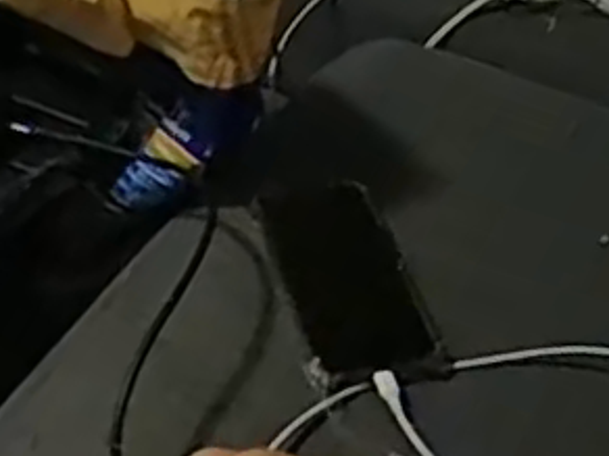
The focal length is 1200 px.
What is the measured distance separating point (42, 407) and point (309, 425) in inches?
5.88

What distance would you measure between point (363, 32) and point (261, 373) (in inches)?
18.00

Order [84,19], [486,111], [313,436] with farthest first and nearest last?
[486,111], [84,19], [313,436]

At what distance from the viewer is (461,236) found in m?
0.870

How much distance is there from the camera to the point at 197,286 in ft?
2.499

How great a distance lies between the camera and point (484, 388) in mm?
701

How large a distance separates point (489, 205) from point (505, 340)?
0.355ft

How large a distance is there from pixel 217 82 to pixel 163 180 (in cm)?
8.9

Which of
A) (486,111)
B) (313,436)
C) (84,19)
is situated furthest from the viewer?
(486,111)

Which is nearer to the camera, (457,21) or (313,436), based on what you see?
(313,436)

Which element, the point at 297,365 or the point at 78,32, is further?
the point at 78,32

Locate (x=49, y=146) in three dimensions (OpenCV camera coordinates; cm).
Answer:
(-16.8, -5.3, 78.3)

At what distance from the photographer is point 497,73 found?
971mm

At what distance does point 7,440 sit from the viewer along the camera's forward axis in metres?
0.660

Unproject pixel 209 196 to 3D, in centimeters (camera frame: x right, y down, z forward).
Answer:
(-6.2, -2.1, 78.4)

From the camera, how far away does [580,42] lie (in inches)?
38.52

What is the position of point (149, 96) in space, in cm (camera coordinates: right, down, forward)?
(-10.8, -9.2, 83.0)

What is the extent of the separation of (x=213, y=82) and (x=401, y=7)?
1.234 ft

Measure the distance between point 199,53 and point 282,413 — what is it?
222 millimetres

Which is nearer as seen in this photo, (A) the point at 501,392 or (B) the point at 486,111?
(A) the point at 501,392

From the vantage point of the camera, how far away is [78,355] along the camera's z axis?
0.686 meters

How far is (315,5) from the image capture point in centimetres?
103.8

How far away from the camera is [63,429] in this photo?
2.208 feet
